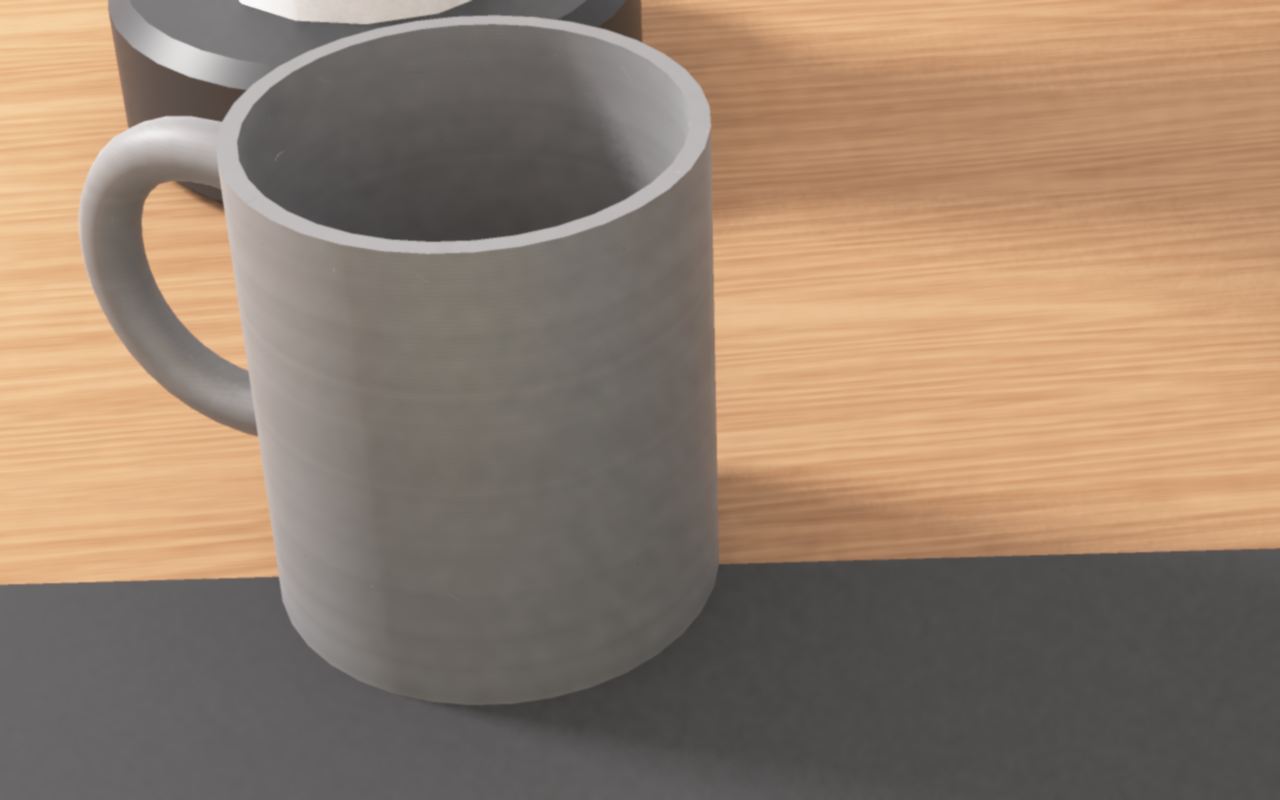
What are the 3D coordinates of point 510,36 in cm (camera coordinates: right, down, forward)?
(-2.0, -5.6, 38.4)

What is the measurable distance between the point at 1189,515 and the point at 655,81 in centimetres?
11.7

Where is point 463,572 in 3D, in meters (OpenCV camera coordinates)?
(-0.026, 0.025, 0.358)

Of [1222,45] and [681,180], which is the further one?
[1222,45]

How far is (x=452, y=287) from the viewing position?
1.083 ft

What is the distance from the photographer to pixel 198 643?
38.6 cm

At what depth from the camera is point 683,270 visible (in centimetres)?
35.0

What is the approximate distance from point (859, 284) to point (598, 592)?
0.125 metres

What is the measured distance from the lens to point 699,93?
362 mm

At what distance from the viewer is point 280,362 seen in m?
0.351

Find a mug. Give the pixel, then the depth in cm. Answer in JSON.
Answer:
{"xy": [456, 377], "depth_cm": 33.8}

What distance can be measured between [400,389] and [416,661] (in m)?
0.050

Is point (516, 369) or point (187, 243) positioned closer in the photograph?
point (516, 369)

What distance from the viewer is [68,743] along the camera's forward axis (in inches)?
14.50

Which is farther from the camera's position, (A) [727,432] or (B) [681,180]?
(A) [727,432]

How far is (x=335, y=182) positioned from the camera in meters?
0.388

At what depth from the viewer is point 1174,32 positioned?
552mm

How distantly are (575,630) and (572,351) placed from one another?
0.162ft
